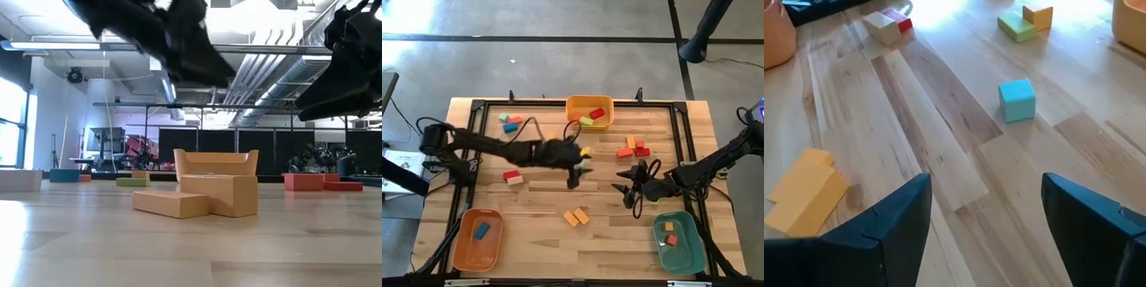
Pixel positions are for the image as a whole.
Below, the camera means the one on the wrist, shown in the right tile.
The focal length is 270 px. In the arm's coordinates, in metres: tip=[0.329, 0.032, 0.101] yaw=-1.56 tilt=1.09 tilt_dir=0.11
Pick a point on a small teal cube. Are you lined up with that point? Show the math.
Small teal cube: pixel (1017, 99)
Going straight down, the gripper lands at: (1007, 266)
Gap right in the picture ≈ 0.025 m
Gap up in the picture ≈ 0.138 m
Picture right, in the arm's axes = (cos(yaw), sin(yaw)) = (cos(-1.56), sin(-1.56)) = (0.011, -1.000)
Picture up, in the arm's axes = (-sin(yaw), cos(yaw)) = (1.000, 0.011)
Move = gap right × picture right + gap up × picture up = 0.025 × (0.011, -1.000) + 0.138 × (1.000, 0.011) = (0.138, -0.023) m
New position = tip + move = (0.329, 0.032) + (0.138, -0.023) = (0.467, 0.009) m
Length of the move = √(0.138² + (-0.023)²) = 0.140 m
Lined up (within 0.02 m)? 0.140 ≥ 0.02, so no
